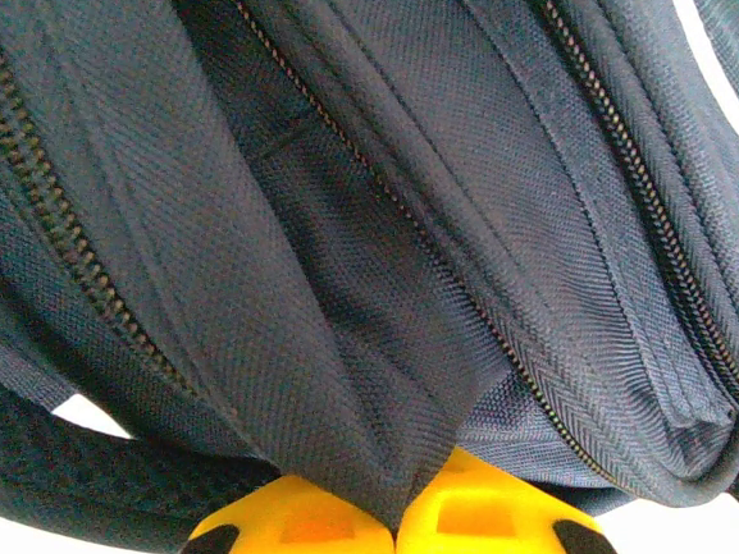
<question>At what distance from the camera does point (530, 342) appear?
1) 173 mm
2) 85 mm</question>
<answer>2</answer>
<question>What's the depth to point (396, 472)?
1) 15 mm
2) 32 mm
3) 149 mm
4) 69 mm</question>
<answer>4</answer>
<question>Guess how far point (422, 292) is from the lens.
1) 171 mm
2) 82 mm
3) 119 mm
4) 247 mm</question>
<answer>2</answer>
<question>Depth reading at point (583, 420)?
1) 93 mm
2) 51 mm
3) 169 mm
4) 28 mm</question>
<answer>1</answer>
<question>camera to point (527, 182) distance pls
1) 84 mm
2) 133 mm</question>
<answer>1</answer>
<question>Estimate the camera's range to point (514, 123).
1) 83 mm
2) 144 mm</question>
<answer>1</answer>
<question>How far back from the lens is point (259, 225)?
1) 49 mm
2) 98 mm
3) 69 mm</question>
<answer>3</answer>
